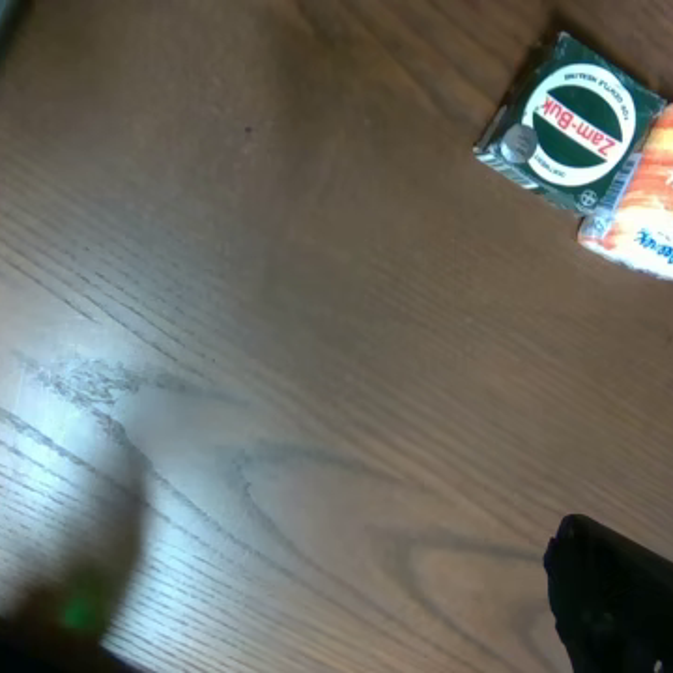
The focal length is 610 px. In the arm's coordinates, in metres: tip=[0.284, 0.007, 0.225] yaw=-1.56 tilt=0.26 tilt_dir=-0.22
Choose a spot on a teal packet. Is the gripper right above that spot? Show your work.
Teal packet: at (563, 139)
Where the gripper would land: (220, 311)
Offset right in the picture ≈ 0.163 m
Offset up in the picture ≈ 0.089 m
Picture right, in the arm's axes = (cos(yaw), sin(yaw)) = (cos(-1.56), sin(-1.56)) = (0.011, -1.000)
Picture up, in the arm's axes = (-sin(yaw), cos(yaw)) = (1.000, 0.011)
Move = offset right * picture right + offset up * picture up = 0.163 * (0.011, -1.000) + 0.089 * (1.000, 0.011) = (0.091, -0.162) m
Target = tip + move = (0.284, 0.007) + (0.091, -0.162) = (0.375, -0.155) m
Length of the move = sqrt(0.091^2 + (-0.162)^2) = 0.186 m
Lined up (within 0.02 m)? 0.186 >= 0.02, so no
